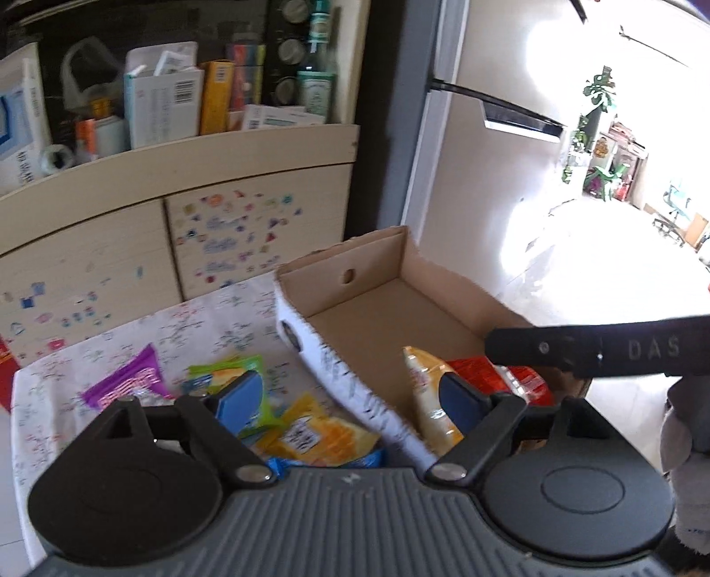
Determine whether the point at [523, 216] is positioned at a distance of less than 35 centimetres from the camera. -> no
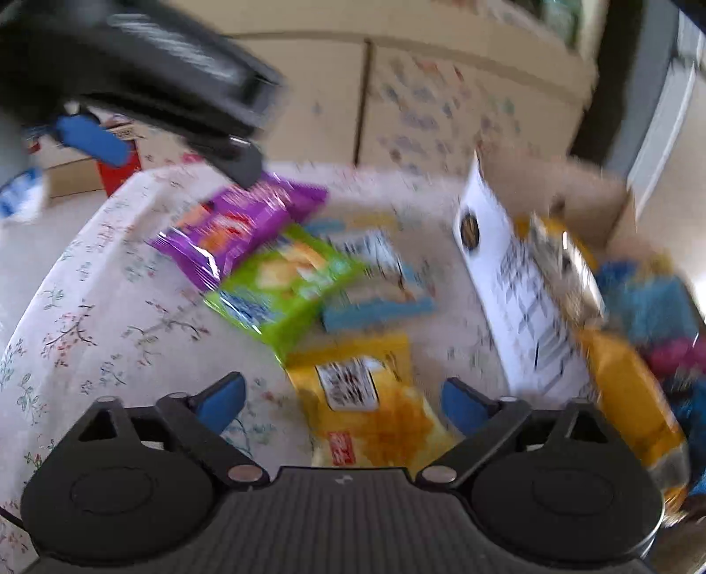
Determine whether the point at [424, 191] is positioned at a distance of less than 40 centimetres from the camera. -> yes
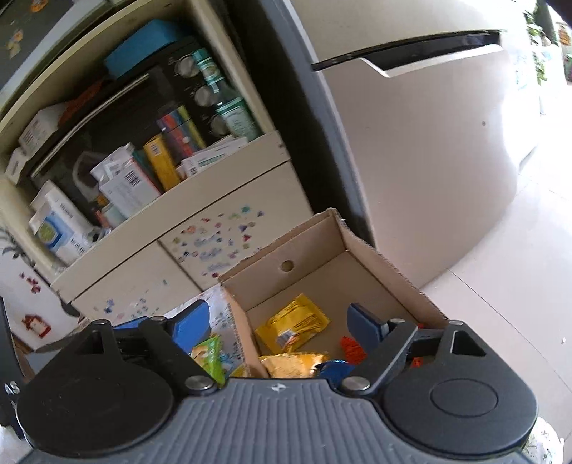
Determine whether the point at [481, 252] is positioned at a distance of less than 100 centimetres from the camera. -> yes
